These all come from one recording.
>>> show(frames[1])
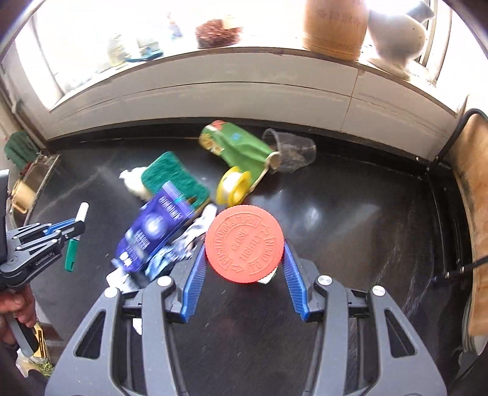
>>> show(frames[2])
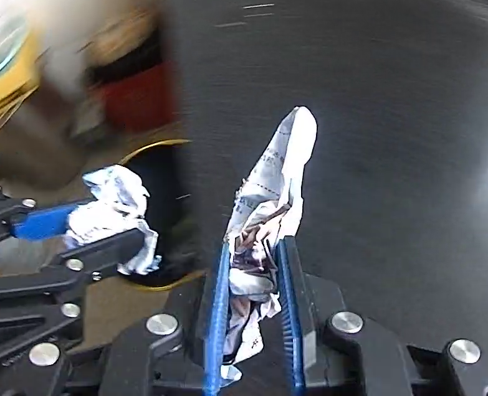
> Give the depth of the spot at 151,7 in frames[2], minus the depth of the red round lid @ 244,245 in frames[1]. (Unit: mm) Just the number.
989
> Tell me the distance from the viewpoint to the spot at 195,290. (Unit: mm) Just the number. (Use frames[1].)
82
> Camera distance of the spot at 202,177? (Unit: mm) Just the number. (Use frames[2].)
266
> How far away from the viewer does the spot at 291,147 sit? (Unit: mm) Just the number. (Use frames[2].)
147
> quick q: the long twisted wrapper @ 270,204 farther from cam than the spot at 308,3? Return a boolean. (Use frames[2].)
false
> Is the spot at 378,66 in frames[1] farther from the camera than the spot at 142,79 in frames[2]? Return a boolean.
false
